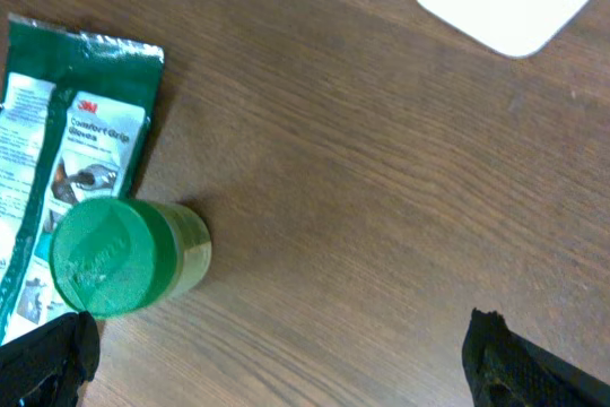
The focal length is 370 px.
Prompt: How much up-down offset separates the packet from the TCP's approach line in the tool frame?
Response: Up: 1.6 inches

Prompt: What is the forward (approach-axis) distance from the jaw tips to the packet?
Response: About 9.1 inches

Prompt: Would a move to the left bring the gripper in line with the packet?
Response: Yes

